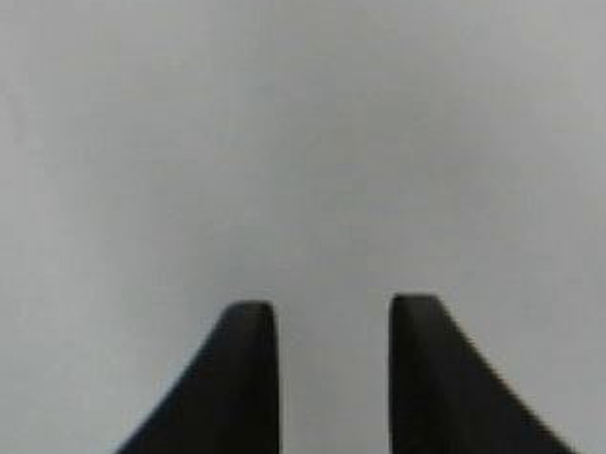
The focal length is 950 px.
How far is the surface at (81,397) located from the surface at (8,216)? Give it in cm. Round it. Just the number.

6

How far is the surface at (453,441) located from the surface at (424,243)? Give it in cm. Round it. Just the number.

24

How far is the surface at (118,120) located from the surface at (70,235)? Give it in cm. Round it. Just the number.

4

